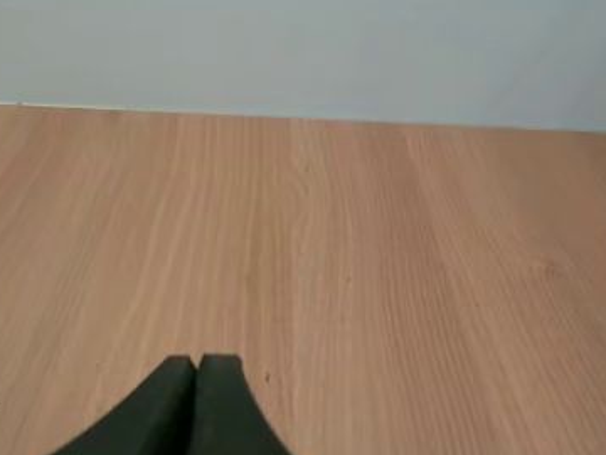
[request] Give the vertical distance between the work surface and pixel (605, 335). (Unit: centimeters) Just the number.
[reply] 0
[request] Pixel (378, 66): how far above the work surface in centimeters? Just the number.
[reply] 4
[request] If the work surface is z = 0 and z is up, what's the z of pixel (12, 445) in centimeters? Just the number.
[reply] 0
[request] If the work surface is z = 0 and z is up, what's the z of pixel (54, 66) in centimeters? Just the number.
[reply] 3
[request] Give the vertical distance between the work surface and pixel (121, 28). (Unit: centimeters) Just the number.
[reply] 6
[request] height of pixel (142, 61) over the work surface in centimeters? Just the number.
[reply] 4
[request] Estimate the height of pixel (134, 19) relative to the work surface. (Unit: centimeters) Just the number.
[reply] 7
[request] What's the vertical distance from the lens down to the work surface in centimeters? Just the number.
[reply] 22
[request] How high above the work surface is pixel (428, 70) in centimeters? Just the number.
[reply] 4
